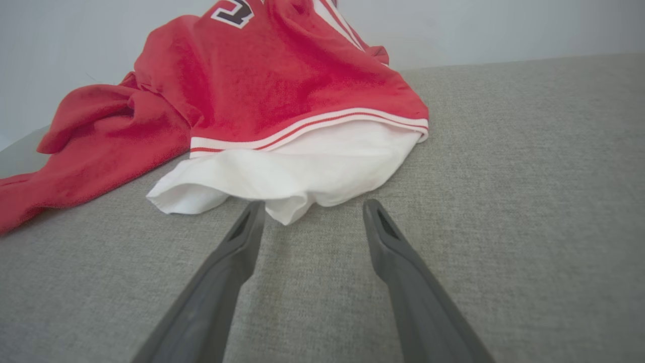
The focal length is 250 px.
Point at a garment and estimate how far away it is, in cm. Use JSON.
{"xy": [258, 73], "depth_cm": 16.5}
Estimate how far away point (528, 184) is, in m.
0.12
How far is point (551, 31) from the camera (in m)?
0.30
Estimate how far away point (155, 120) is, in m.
0.18
